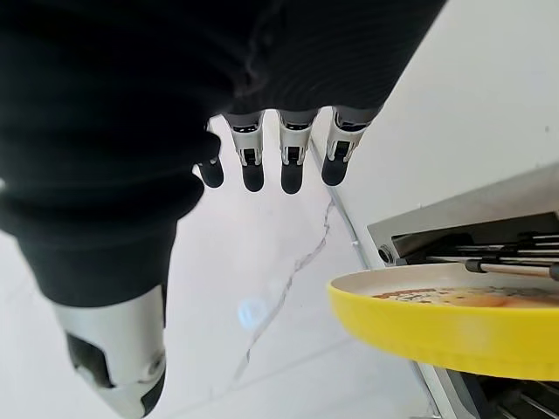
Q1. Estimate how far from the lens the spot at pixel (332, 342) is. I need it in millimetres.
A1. 506 mm

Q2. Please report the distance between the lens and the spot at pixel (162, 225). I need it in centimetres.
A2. 5.9 cm

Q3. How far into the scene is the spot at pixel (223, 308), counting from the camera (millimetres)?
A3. 523 mm

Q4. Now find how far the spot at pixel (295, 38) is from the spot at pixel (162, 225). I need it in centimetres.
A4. 5.1 cm

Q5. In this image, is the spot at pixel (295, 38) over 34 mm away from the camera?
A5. yes

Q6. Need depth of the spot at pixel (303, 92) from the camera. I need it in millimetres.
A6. 81 mm

